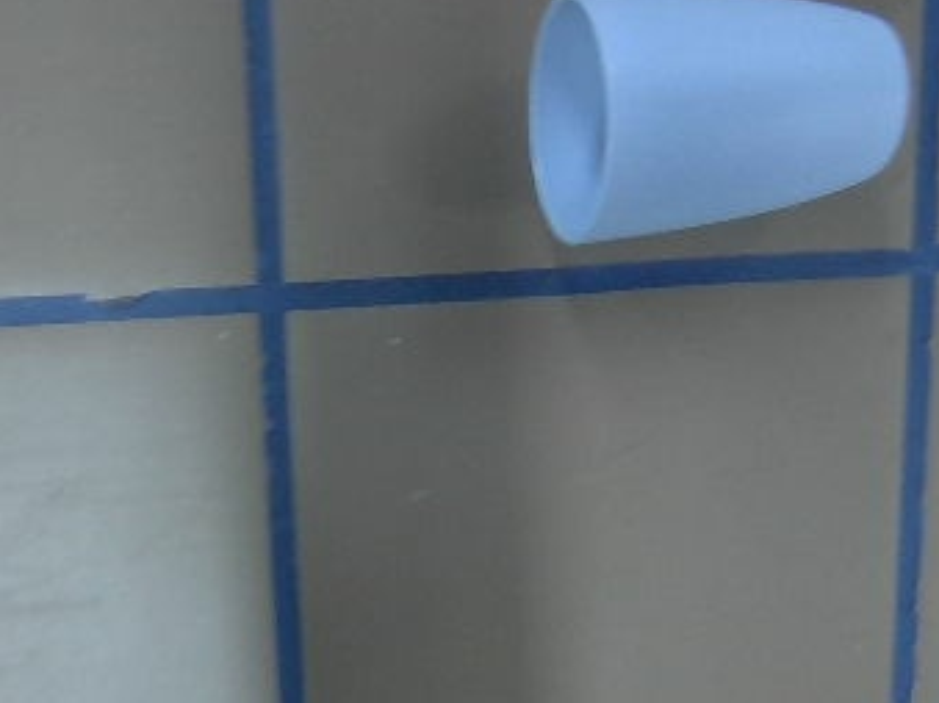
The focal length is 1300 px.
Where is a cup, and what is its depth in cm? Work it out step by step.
Position in the image: (685, 109)
Edges: (530, 116), (907, 116)
Apparent size = 907 - 530 = 377 px
True size ≈ 12.0 cm
Distance from the camera = focal length * true size / apparent size = 1300 * 12.0 / 377 = 41.4 cm
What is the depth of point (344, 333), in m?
0.461
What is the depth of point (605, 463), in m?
0.481
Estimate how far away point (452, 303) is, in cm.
46.3
